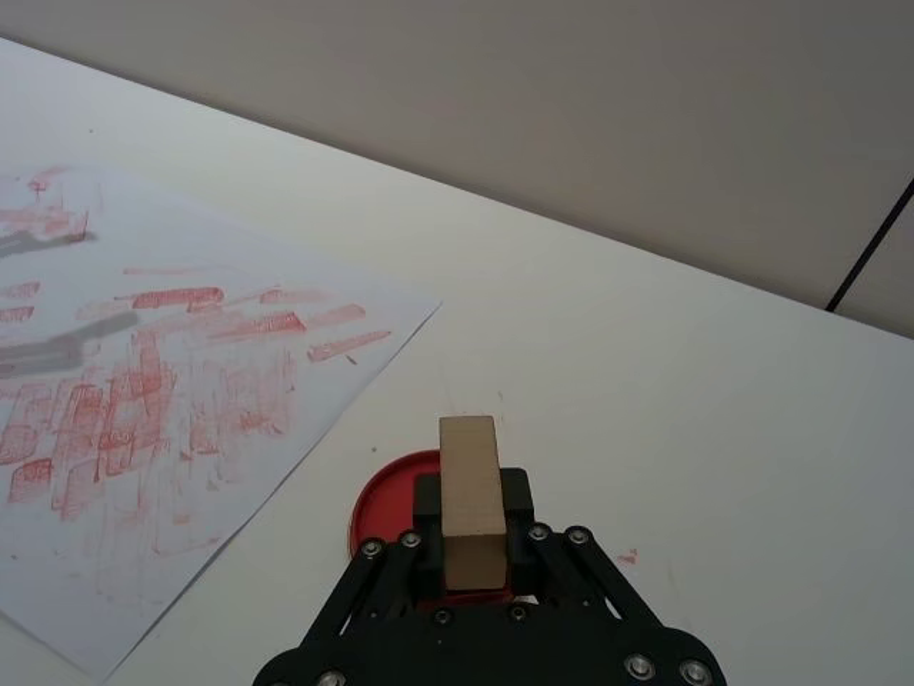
What would the stamp measure tip to tip?
=> 4.9 cm
What's the actual width across the stamp?
=> 1.7 cm
camera to the stamp distance pls
=> 15.5 cm
